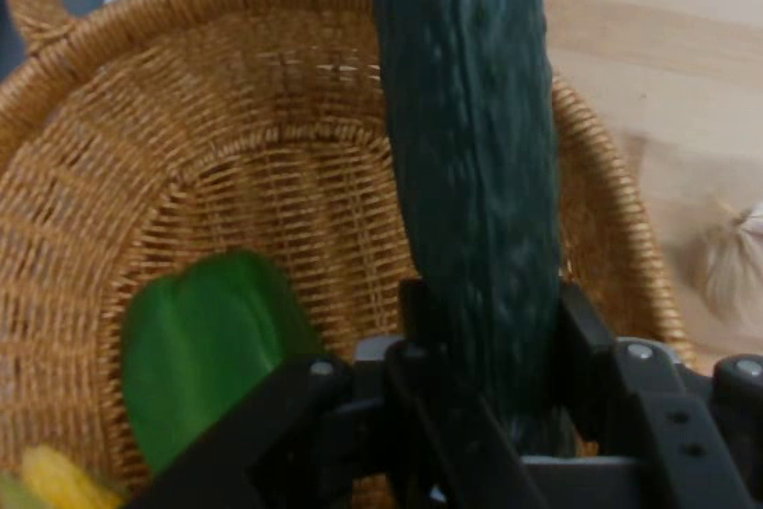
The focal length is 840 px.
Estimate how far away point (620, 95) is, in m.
0.319
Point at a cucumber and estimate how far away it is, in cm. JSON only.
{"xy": [470, 121], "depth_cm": 14.6}
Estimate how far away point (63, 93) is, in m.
0.299
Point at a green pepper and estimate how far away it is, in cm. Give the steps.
Position in the image: (203, 350)
Edge pixels: (123, 400), (288, 280)
Apparent size = √((288 - 123)² + (400 - 280)²) = 204 px
Actual size ≈ 7.0 cm
Depth = focal length × actual size / apparent size = 840 × 7.0 / 204 = 28.8 cm
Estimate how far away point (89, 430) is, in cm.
32.3
